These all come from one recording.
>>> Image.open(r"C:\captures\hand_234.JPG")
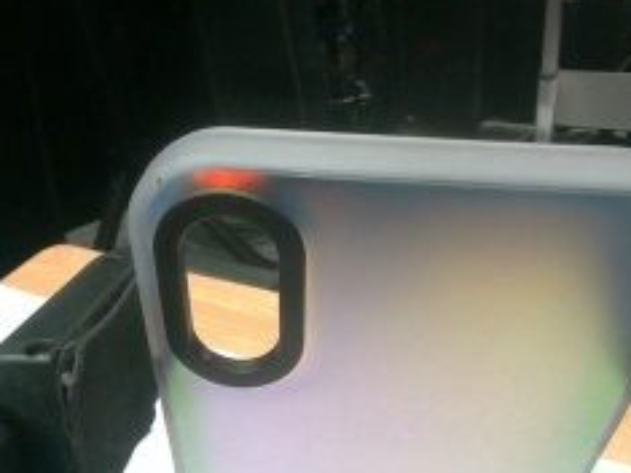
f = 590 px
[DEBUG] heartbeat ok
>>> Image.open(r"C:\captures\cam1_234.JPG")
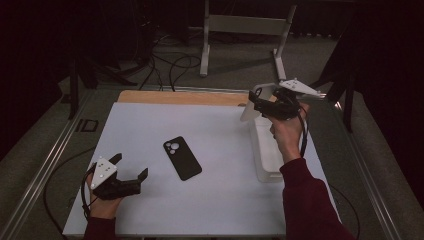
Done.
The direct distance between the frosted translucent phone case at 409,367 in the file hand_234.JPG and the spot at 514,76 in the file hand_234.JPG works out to 1.996 m.
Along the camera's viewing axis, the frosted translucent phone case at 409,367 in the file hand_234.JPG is 0.078 m out.
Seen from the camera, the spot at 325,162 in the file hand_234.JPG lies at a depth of 0.064 m.
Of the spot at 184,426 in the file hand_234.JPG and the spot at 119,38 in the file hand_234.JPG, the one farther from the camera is the spot at 119,38 in the file hand_234.JPG.
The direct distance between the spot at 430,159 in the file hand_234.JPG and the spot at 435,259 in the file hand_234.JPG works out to 0.012 m.
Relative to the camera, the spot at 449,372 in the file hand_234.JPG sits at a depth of 0.078 m.
